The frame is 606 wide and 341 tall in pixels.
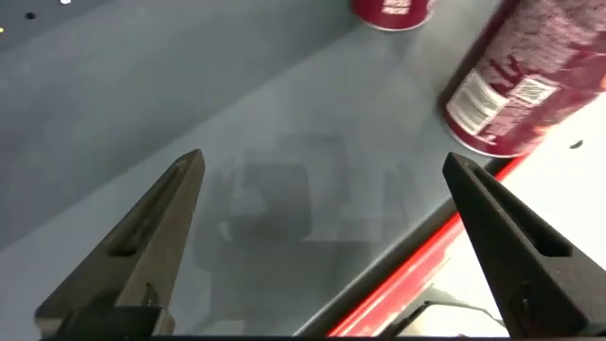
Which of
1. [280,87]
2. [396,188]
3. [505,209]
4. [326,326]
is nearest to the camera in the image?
[505,209]

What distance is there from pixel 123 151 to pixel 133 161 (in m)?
0.01

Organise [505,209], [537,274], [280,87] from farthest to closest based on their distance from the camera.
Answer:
[280,87] → [505,209] → [537,274]

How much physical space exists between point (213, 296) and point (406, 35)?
0.741 ft

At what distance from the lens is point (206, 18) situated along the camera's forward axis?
25.3 centimetres

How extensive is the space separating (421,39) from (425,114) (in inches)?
2.80

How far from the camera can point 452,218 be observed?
0.572 ft

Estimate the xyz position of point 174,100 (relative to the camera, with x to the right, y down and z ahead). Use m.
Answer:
(-0.090, -0.053, 0.215)

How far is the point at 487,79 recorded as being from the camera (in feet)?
0.56

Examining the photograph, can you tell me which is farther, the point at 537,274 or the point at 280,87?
the point at 280,87

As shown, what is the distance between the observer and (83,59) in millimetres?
237

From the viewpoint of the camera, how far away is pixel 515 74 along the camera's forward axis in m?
0.16

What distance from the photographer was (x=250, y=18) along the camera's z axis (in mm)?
252

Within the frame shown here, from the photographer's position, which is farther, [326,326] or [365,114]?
[365,114]

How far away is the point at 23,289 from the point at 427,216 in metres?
0.22

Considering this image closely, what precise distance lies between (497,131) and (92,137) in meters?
0.26

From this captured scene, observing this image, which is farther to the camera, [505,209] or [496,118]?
[496,118]

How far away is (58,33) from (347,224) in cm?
27.6

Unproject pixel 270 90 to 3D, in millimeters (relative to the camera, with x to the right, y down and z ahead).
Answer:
(-23, -61, 217)

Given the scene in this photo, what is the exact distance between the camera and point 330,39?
0.787ft

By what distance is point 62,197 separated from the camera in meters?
0.18

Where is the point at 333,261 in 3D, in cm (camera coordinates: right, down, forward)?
(1.6, 4.5, 16.3)

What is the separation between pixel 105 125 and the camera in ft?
0.68
